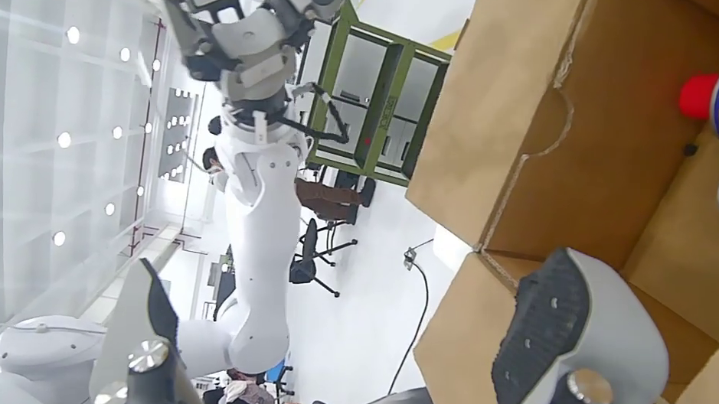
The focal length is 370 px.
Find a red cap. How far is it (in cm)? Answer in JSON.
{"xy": [697, 92], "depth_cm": 24.8}
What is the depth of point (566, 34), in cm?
24.5
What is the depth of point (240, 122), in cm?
36.5
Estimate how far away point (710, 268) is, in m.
0.260
